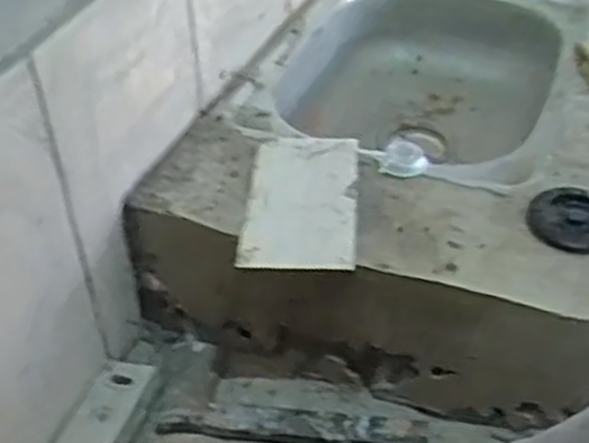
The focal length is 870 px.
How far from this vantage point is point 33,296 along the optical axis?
0.761 meters

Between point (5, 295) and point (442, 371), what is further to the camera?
point (442, 371)

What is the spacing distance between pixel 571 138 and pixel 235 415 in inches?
19.02

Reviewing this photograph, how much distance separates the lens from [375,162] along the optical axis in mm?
924

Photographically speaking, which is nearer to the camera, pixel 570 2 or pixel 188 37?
pixel 188 37

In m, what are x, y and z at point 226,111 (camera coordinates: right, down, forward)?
(-0.079, -0.127, 1.013)

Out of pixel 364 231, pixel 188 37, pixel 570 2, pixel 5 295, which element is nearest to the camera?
pixel 5 295

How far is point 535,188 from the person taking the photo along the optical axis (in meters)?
0.891

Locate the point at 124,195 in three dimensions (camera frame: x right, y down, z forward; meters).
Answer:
(-0.170, -0.026, 0.877)

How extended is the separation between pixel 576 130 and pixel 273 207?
1.283ft

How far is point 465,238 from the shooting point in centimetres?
84.4

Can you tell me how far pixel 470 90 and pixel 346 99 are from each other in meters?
0.182

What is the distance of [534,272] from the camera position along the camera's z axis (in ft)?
2.641

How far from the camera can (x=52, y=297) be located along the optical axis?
2.597 ft

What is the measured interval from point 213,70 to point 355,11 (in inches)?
13.02

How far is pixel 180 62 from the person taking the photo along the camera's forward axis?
0.918 metres

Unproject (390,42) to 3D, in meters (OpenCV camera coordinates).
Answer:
(0.141, -0.262, 1.268)

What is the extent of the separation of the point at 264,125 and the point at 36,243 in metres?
0.335

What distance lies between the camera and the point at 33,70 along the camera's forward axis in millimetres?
709

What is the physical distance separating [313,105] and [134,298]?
0.425 metres

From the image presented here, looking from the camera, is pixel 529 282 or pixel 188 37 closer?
pixel 529 282

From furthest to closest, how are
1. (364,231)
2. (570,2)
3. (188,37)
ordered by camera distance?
1. (570,2)
2. (188,37)
3. (364,231)

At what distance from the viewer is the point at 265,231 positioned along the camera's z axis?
2.649 feet
